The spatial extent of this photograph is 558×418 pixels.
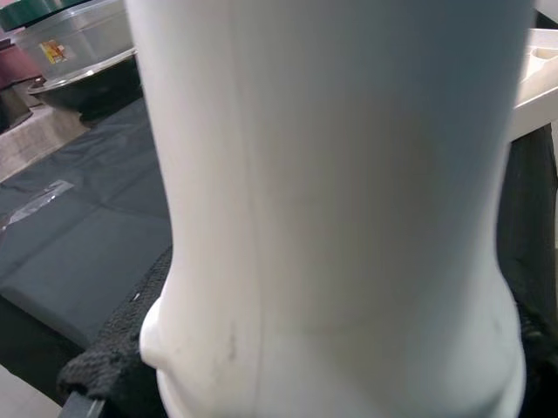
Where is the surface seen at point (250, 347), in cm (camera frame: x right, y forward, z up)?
(-0.6, 6.7, -2.6)

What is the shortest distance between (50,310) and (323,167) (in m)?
0.356

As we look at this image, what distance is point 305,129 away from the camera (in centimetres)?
7.9

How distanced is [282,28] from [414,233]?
0.055 m

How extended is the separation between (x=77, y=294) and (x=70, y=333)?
4.3cm

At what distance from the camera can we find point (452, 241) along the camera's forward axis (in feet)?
0.290

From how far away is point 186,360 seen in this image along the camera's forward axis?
0.215ft

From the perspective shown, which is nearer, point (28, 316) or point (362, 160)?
point (362, 160)

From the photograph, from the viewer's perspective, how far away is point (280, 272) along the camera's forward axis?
0.249ft

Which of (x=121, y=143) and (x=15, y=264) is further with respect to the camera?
(x=121, y=143)

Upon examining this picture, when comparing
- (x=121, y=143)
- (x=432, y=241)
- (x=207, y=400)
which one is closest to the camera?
(x=207, y=400)

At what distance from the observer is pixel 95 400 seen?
54 millimetres

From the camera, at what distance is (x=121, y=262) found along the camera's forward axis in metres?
0.355

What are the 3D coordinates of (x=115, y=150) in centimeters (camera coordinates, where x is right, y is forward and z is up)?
(-29.5, 61.5, 10.7)

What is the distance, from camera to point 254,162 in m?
0.082

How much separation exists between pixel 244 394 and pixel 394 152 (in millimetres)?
59

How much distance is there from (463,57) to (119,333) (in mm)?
106

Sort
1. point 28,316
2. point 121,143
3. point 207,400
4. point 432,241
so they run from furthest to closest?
point 121,143 > point 28,316 > point 432,241 > point 207,400

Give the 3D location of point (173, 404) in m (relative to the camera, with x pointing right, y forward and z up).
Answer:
(-0.020, 0.064, -0.035)

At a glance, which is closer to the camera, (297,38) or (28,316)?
(297,38)

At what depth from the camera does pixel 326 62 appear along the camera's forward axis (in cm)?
7.7

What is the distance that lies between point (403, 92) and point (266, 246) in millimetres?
47

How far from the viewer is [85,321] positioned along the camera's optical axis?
0.307 metres
